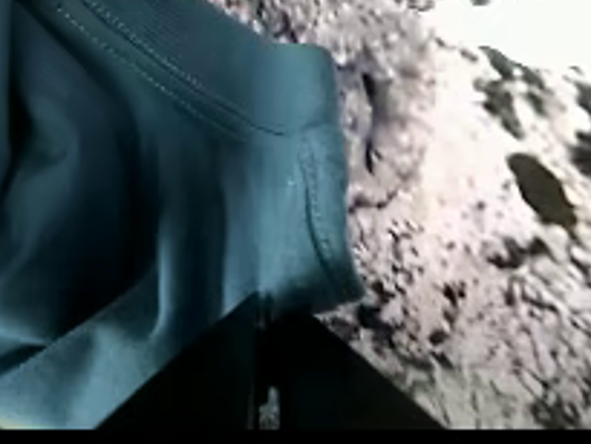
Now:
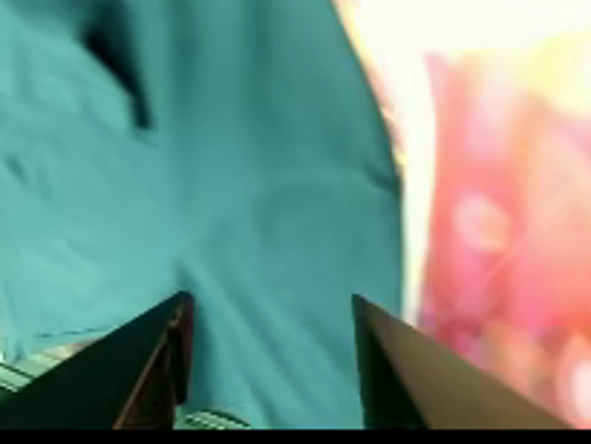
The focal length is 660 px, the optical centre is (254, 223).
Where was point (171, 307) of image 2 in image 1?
on the gripper
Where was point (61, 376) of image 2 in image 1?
on the gripper
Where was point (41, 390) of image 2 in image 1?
on the gripper
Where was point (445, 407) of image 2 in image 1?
on the gripper
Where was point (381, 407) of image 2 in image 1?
on the gripper
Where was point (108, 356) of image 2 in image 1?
on the gripper
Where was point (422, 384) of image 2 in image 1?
on the gripper
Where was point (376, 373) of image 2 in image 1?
on the gripper
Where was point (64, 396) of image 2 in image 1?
on the gripper
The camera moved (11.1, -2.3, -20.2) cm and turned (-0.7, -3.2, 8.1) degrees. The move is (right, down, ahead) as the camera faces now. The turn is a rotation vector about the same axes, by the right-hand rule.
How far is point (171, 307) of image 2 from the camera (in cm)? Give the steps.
In image 1: it moves with the camera, so can't triangulate
Depth by eye ≈ 15.4 cm
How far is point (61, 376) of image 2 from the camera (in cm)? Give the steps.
In image 1: it moves with the camera, so can't triangulate
Depth by eye ≈ 11.3 cm
